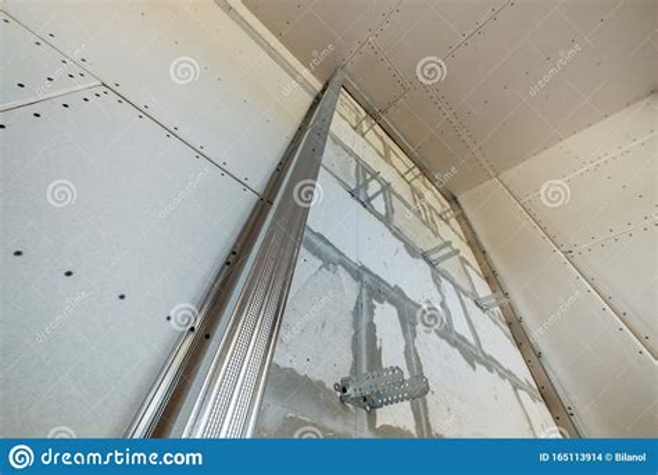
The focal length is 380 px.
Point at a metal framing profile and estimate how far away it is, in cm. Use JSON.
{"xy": [253, 292], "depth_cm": 158.5}
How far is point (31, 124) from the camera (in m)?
1.61
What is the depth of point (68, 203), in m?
1.54
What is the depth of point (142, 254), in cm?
161.2
